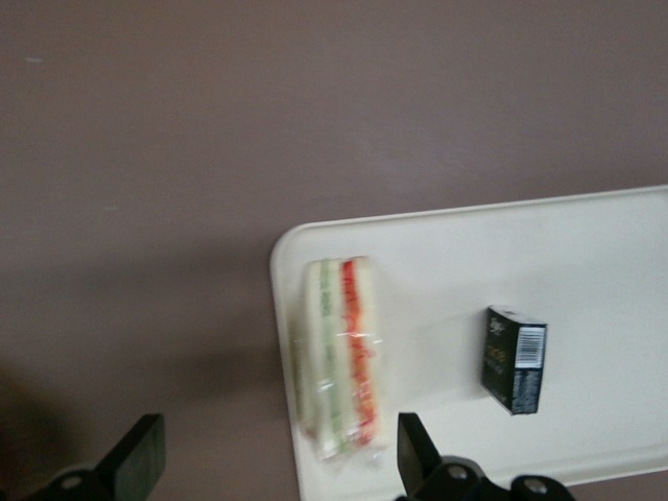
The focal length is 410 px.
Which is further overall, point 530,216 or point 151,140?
point 530,216

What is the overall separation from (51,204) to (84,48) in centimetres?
12.1

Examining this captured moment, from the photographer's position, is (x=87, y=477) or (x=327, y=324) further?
(x=327, y=324)

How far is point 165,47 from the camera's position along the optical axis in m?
0.31

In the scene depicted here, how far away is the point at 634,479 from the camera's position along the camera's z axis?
0.38m

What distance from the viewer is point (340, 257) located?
33.3 centimetres

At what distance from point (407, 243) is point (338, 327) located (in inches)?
4.18

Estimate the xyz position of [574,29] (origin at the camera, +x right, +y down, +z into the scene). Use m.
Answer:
(0.195, -0.186, 0.331)

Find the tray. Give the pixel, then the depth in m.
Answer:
(585,262), 0.352 m

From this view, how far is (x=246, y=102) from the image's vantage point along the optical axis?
0.32 metres

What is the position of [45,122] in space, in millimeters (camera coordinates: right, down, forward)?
(-223, -102, 308)

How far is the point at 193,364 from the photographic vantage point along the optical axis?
337 mm

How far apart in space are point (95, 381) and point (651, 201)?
0.50 metres

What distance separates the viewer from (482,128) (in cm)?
33.4

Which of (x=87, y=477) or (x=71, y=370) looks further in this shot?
(x=71, y=370)

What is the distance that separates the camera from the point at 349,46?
31.9 cm

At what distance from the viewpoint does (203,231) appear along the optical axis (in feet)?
1.07

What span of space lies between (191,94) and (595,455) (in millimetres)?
475
